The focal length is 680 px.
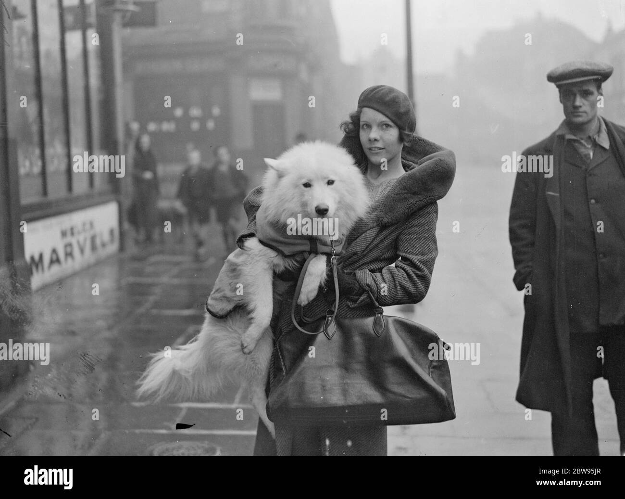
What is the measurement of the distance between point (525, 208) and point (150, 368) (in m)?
2.23

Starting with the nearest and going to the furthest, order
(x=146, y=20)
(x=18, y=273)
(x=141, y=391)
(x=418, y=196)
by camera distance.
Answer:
(x=418, y=196) < (x=141, y=391) < (x=18, y=273) < (x=146, y=20)

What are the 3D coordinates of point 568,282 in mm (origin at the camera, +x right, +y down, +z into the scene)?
(1405, 180, 3719)

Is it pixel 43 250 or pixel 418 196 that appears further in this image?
pixel 43 250

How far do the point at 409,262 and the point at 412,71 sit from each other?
17.0ft

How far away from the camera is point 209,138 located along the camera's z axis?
13477 mm

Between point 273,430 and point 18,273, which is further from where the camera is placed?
point 18,273

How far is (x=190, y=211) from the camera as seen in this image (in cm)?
793

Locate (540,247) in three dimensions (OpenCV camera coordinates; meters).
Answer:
(1.28, -0.01, 3.79)

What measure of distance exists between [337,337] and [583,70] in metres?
2.06

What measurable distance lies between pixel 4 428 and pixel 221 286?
7.74 feet

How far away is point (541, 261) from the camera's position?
3.79 metres

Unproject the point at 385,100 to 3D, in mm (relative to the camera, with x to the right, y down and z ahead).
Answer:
(306, -624, 2840)

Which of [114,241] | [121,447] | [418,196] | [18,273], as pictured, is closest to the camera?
[418,196]

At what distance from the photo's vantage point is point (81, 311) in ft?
23.3

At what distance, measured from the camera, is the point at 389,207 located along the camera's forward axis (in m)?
2.83

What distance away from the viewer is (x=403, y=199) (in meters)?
2.80

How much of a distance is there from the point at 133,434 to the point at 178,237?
27.2 feet

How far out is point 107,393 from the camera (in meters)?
4.99

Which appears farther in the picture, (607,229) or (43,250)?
(43,250)

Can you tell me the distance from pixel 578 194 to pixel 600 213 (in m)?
0.15

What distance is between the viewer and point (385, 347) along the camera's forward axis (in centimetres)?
278

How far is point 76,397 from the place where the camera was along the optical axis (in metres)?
4.89
